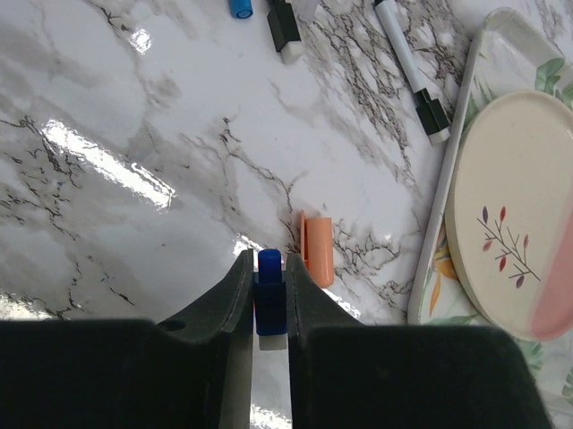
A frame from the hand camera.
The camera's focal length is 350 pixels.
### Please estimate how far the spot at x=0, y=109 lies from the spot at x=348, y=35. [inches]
7.9 inches

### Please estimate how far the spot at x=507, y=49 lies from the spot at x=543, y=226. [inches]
6.3 inches

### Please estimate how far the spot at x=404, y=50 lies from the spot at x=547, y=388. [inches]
12.4 inches

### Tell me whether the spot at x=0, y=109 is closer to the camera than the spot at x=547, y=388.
yes

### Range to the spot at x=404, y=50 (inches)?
9.7 inches

